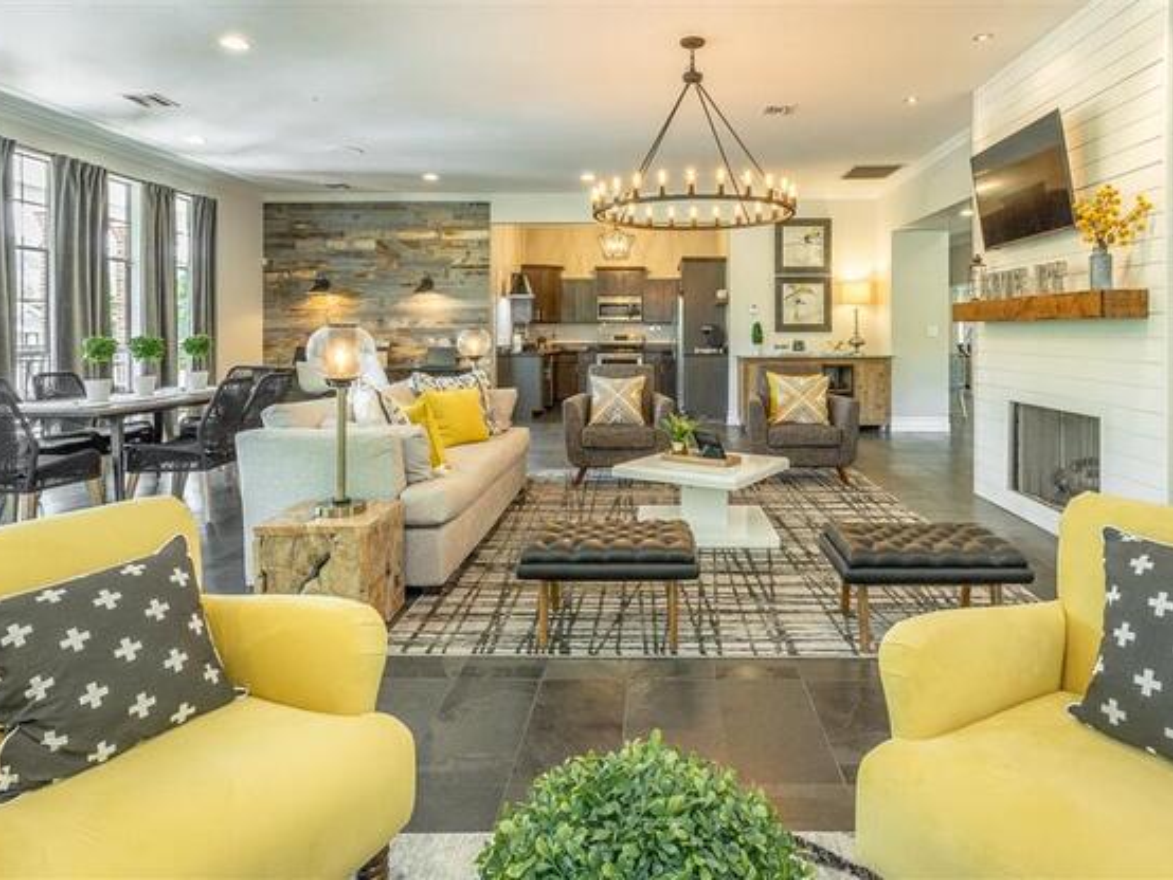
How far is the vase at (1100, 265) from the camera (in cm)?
476.2
